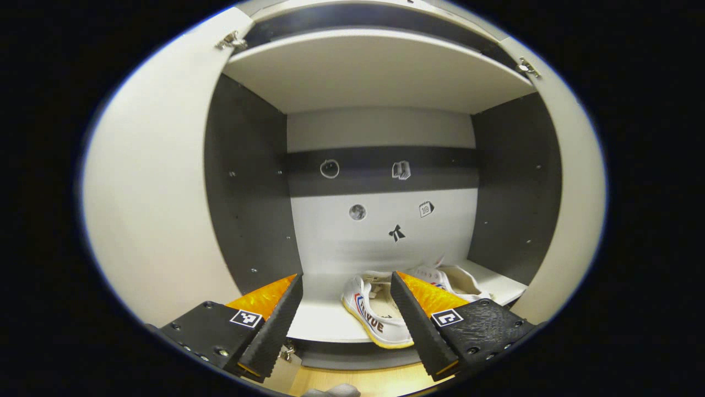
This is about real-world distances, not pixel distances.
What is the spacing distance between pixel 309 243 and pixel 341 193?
171 millimetres

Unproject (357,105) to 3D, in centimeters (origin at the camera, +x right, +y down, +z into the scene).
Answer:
(1.5, -25.7, 36.0)

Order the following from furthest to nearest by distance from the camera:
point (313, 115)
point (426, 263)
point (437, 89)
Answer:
point (426, 263), point (313, 115), point (437, 89)

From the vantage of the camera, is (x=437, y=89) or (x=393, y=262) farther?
(x=393, y=262)

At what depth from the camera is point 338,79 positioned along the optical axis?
23.2cm

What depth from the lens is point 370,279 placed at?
25.3cm

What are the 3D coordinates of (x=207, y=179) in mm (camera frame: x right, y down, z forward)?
(-151, -25, 140)

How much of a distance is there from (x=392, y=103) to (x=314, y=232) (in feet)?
1.342

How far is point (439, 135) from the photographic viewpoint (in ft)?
1.243

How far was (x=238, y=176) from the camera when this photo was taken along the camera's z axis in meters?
0.207

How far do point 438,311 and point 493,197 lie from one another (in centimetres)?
39.1

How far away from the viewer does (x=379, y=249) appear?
435 mm

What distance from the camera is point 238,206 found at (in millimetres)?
203

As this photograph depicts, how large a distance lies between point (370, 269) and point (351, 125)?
1.388ft

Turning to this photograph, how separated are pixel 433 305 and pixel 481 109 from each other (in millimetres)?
494

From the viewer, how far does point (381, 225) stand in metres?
0.423

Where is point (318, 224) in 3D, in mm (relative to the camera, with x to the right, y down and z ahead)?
(-79, 66, 424)

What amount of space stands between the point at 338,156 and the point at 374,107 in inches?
6.59

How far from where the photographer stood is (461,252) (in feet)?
1.421

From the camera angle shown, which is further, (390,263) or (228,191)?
(390,263)

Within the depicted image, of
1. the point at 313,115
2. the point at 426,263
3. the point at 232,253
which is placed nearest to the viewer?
the point at 232,253

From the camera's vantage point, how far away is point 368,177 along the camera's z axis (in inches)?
15.81

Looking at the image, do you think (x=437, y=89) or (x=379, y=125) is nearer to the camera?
(x=437, y=89)
